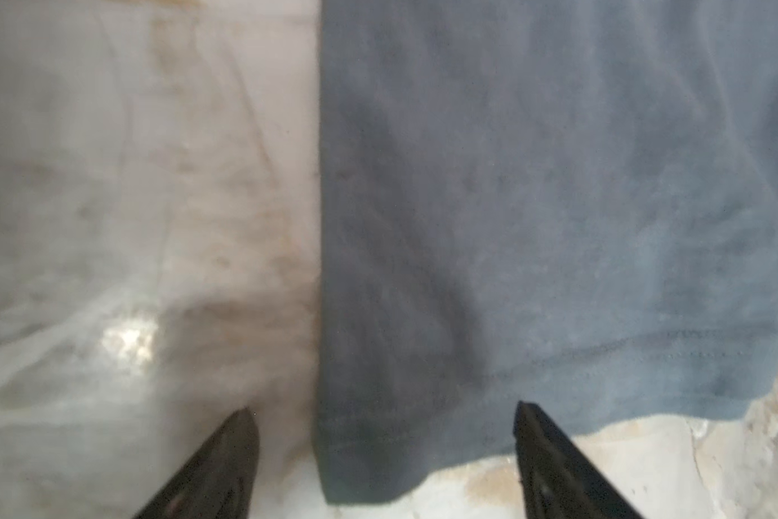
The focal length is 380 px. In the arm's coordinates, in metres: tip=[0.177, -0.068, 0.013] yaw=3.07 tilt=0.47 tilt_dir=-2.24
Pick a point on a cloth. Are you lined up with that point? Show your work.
Cloth: at (622, 48)
Spot straight below the gripper: (371, 409)
Error right in the picture ~ 0.074 m
Error up in the picture ~ 0.095 m
Picture right, in the arm's axes = (cos(yaw), sin(yaw)) = (cos(3.07), sin(3.07)) = (-0.997, 0.072)
Picture up, in the arm's axes = (-sin(yaw), cos(yaw)) = (-0.072, -0.997)
Move = error right * picture right + error up * picture up = 0.074 * (-0.997, 0.072) + 0.095 * (-0.072, -0.997) = (-0.081, -0.089) m
New position = tip + move = (0.177, -0.068) + (-0.081, -0.089) = (0.096, -0.157) m
Distance to move = sqrt((-0.081)**2 + (-0.089)**2) = 0.120 m
Lined up (within 0.02 m)? 0.120 >= 0.02, so no
